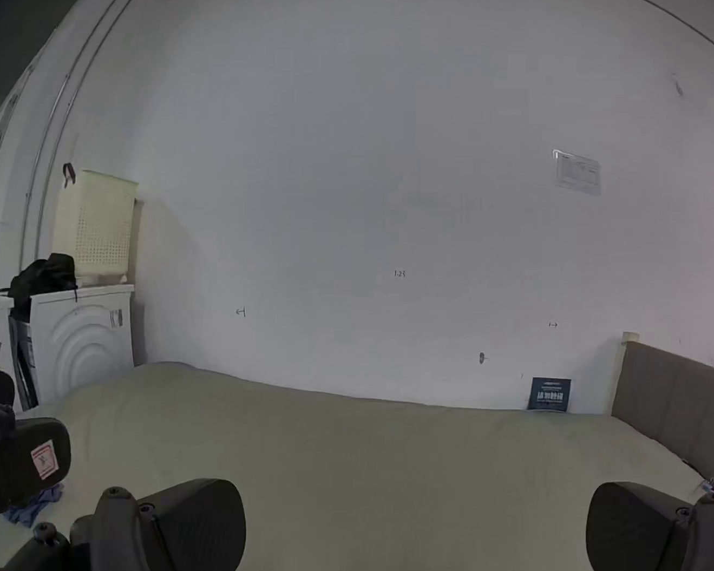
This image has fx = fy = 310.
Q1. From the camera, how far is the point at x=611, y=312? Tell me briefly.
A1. Close to 948 mm.

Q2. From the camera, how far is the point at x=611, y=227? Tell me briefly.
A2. Close to 954 mm.

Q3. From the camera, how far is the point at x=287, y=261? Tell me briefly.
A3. Close to 1202 mm.

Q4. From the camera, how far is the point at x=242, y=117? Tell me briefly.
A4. Close to 1256 mm.

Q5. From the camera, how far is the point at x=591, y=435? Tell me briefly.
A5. Close to 690 mm.

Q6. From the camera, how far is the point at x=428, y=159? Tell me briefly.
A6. Close to 1101 mm.

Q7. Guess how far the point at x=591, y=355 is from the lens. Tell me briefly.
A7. 963 mm, roughly.

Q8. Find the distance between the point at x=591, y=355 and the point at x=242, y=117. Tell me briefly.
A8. Close to 1831 mm.

